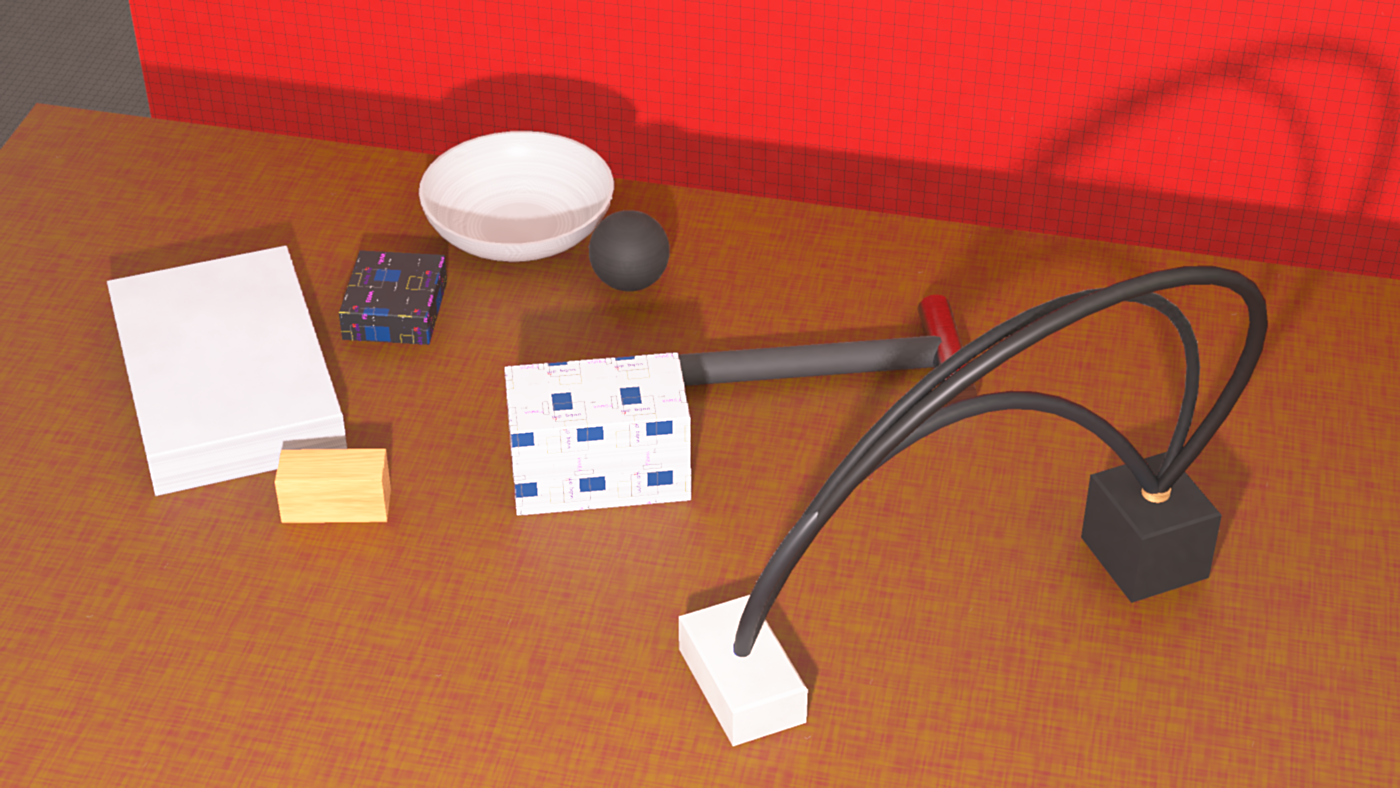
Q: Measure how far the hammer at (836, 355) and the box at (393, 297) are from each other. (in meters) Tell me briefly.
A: approx 0.36 m
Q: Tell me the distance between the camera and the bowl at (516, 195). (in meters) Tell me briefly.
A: Maybe 2.00 m.
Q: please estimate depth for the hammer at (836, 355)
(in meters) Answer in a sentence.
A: Its depth is about 1.81 m.
